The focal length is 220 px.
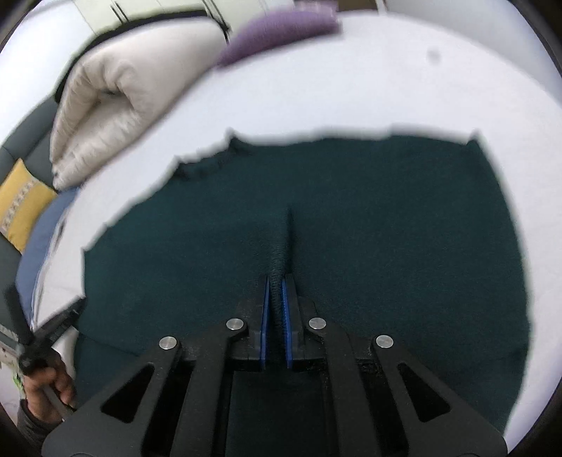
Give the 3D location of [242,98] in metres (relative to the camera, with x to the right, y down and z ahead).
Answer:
(-0.065, -0.242, 0.342)

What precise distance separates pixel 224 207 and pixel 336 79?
262 mm

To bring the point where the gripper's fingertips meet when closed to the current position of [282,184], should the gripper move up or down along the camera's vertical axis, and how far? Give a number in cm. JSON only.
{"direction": "up", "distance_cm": 7.4}

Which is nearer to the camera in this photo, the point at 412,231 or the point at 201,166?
the point at 412,231

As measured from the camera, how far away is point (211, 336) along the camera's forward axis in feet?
0.221

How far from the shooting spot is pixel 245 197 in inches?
7.18

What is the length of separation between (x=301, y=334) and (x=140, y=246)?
0.701ft

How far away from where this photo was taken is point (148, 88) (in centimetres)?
43.0

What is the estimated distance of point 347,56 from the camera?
1.048ft

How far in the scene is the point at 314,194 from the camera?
15.3 centimetres

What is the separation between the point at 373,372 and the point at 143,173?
0.443 meters

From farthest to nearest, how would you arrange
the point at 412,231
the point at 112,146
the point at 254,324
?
the point at 112,146, the point at 412,231, the point at 254,324

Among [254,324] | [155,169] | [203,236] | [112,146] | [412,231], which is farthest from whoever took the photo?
[112,146]

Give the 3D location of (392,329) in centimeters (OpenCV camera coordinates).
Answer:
(5.6, 4.9, 8.8)

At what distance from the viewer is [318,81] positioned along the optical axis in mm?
280

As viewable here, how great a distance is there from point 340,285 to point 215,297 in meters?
0.083

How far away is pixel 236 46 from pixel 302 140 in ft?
2.182

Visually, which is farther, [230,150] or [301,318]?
[230,150]

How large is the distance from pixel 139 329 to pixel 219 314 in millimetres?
91

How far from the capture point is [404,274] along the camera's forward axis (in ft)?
0.331

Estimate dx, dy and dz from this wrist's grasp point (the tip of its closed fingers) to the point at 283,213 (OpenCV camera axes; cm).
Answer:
(0.2, -4.9, 2.3)

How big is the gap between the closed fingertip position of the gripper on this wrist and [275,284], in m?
0.012

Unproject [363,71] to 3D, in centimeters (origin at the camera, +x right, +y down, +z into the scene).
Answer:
(13.5, -25.3, 25.9)

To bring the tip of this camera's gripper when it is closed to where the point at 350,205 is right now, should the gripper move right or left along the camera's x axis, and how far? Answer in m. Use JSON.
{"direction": "right", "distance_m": 0.046}

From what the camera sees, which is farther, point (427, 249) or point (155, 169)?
point (155, 169)

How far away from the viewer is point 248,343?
6.9 cm

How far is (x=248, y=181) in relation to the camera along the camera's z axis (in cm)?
19.3
